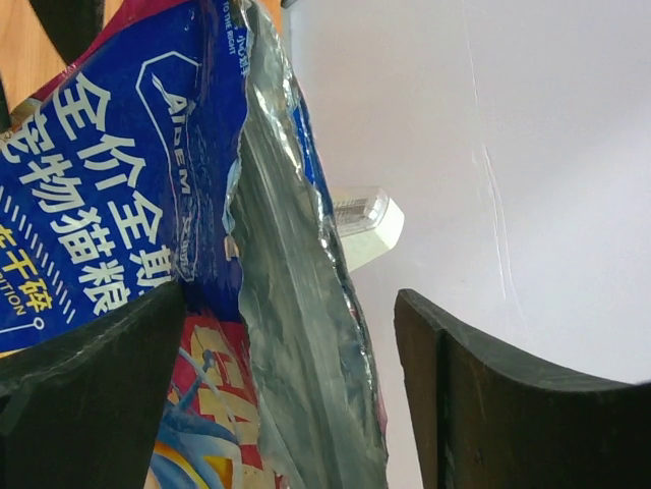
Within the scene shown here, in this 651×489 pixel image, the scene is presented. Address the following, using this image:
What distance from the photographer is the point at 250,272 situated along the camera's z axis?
0.11 meters

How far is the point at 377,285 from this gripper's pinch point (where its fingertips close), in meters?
0.33

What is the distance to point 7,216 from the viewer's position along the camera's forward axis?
155 millimetres

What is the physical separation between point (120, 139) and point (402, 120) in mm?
377

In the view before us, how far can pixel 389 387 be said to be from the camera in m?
0.45

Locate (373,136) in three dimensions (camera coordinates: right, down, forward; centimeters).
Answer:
(5.5, -12.3, 49.9)

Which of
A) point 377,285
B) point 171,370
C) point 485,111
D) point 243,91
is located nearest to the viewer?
point 243,91

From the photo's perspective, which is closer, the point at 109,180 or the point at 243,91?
the point at 243,91

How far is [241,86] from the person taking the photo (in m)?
0.10

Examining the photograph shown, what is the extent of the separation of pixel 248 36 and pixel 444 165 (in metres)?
0.36

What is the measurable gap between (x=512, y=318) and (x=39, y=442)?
37.2 centimetres

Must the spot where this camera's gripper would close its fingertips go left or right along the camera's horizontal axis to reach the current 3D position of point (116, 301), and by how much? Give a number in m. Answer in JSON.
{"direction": "left", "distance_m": 0.066}

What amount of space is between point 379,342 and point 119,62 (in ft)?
1.27

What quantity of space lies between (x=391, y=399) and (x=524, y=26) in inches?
14.72

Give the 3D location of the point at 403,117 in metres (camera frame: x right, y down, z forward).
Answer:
(0.084, -0.136, 0.473)

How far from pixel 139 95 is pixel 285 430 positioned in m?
0.11

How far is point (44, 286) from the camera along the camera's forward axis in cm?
16.6

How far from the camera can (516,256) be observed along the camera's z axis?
379 millimetres

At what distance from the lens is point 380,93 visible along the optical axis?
49.7 cm

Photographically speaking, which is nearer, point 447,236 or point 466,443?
point 466,443

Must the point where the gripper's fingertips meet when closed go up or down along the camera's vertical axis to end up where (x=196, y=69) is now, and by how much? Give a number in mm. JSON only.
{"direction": "up", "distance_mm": 70}

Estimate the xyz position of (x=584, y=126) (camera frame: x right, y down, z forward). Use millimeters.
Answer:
(207, -94, 356)

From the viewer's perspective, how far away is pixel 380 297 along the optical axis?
469 mm

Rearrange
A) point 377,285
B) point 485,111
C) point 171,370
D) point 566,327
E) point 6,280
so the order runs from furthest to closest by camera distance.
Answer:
point 377,285, point 485,111, point 566,327, point 6,280, point 171,370

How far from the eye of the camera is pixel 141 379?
11.0cm

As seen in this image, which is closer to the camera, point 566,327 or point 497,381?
point 497,381

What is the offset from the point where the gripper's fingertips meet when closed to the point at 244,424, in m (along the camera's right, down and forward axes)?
(-0.012, 0.038, -0.015)
